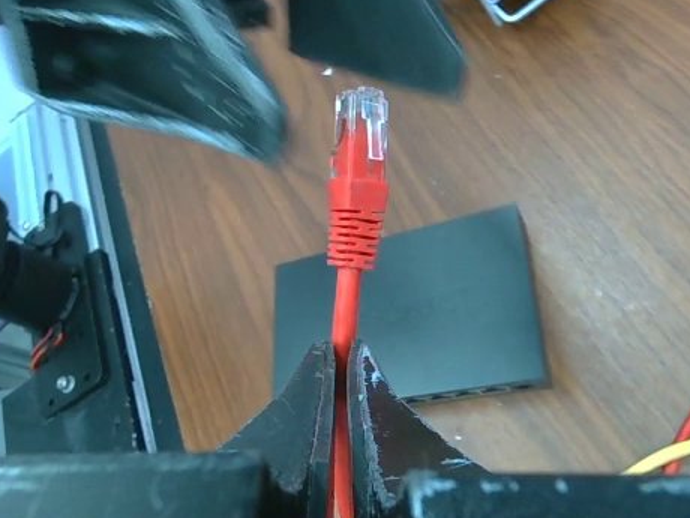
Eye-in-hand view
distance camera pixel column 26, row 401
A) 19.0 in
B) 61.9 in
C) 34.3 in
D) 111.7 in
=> A
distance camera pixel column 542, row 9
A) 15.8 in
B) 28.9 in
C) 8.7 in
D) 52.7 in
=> A
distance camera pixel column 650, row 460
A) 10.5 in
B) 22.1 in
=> A
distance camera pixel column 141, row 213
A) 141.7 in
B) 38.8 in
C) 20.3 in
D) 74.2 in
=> C
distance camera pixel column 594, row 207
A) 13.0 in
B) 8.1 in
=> A
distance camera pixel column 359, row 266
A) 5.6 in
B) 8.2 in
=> A
